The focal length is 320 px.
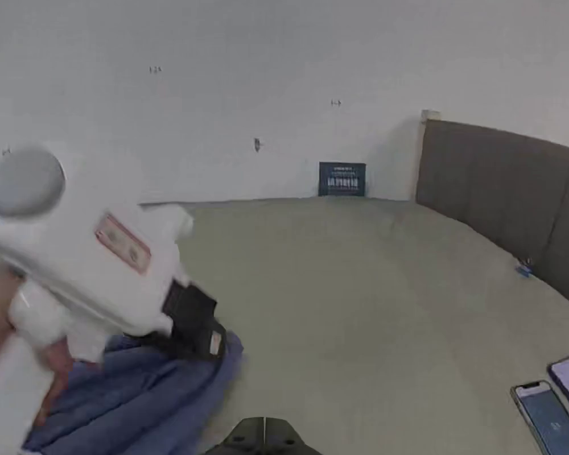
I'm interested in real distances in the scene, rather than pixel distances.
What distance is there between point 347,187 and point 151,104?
0.74 metres

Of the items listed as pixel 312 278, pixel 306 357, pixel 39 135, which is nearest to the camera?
pixel 306 357

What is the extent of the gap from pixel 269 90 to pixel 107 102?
1.796 feet

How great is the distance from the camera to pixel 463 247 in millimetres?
668

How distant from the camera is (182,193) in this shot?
1.09 meters

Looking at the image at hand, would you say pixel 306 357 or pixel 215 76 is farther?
pixel 215 76

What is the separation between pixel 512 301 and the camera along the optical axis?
47.1 centimetres

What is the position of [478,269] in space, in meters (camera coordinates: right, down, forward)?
(0.391, 0.072, 0.575)

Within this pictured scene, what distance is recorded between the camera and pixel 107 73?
0.92 metres

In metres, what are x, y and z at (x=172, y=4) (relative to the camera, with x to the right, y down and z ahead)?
(-0.349, -0.753, 0.880)

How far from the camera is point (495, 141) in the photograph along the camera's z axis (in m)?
0.70

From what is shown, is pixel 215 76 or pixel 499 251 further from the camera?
pixel 215 76

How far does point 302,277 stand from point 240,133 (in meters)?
0.66

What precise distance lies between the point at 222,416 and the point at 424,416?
0.723 ft

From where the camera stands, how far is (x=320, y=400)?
31.5cm

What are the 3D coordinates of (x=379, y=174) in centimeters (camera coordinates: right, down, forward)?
(35.1, -20.2, 117.3)

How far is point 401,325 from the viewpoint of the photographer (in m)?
0.44

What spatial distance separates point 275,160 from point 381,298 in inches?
28.41

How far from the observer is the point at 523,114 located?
3.789 feet

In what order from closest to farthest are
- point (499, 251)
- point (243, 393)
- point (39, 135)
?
point (243, 393), point (499, 251), point (39, 135)

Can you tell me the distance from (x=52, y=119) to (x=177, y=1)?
0.59m

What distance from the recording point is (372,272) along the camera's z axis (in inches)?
23.10

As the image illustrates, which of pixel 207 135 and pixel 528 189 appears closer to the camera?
pixel 528 189
